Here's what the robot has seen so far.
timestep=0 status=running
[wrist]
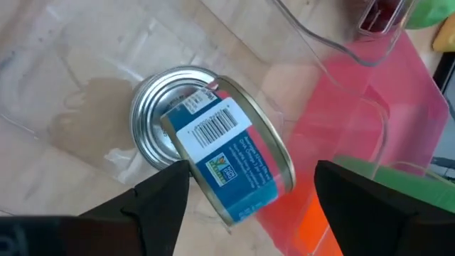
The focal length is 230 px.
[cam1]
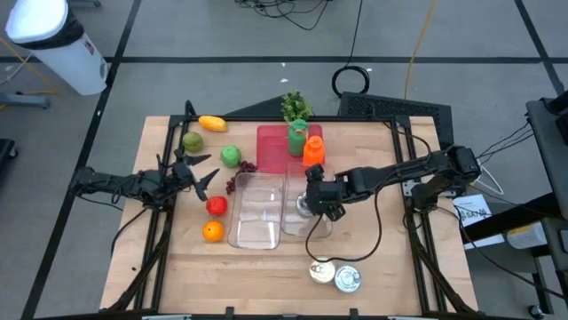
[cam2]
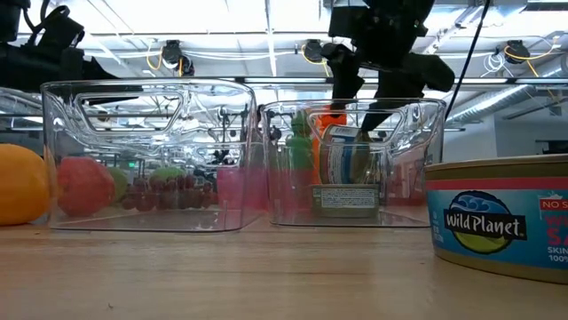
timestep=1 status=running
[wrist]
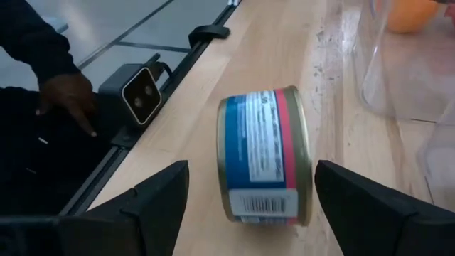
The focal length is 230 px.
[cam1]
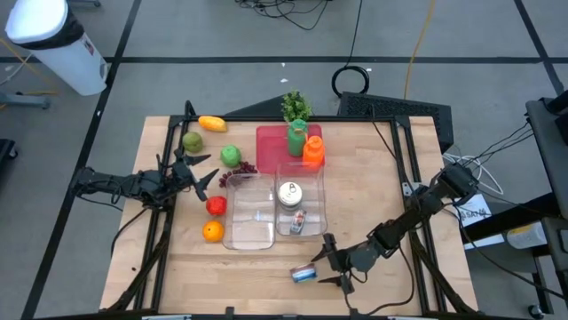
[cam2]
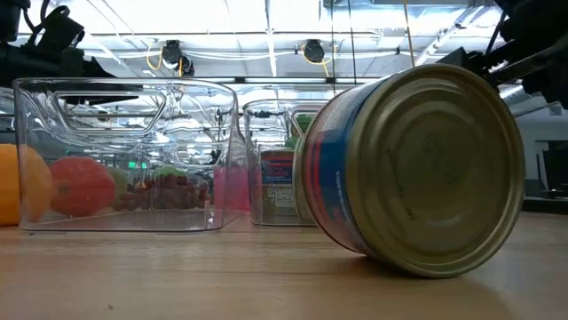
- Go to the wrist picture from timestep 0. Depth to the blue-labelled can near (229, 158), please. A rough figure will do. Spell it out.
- Eleven centimetres
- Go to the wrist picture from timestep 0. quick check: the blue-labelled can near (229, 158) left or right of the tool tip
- Left
